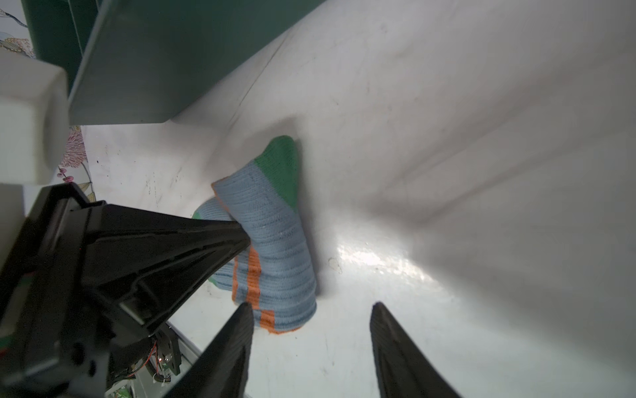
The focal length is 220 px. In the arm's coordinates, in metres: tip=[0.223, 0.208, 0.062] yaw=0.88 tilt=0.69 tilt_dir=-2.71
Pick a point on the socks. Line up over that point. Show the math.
Socks: pixel (275, 241)
Going straight down, the gripper lands at: (357, 264)
Error right in the picture ≈ -0.038 m
Error up in the picture ≈ 0.015 m
Picture right, in the arm's axes = (cos(yaw), sin(yaw)) = (cos(0.88), sin(0.88)) = (0.637, 0.771)
Picture up, in the arm's axes = (-sin(yaw), cos(yaw)) = (-0.771, 0.637)
Move = error right · picture right + error up · picture up = -0.038 · (0.637, 0.771) + 0.015 · (-0.771, 0.637) = (-0.036, -0.020) m
Target = tip + move = (0.223, 0.208) + (-0.036, -0.020) = (0.187, 0.188) m
Length of the move = √((-0.036)² + (-0.020)²) = 0.041 m
Lined up before moving (within 0.02 m)? 0.041 ≥ 0.02, so no
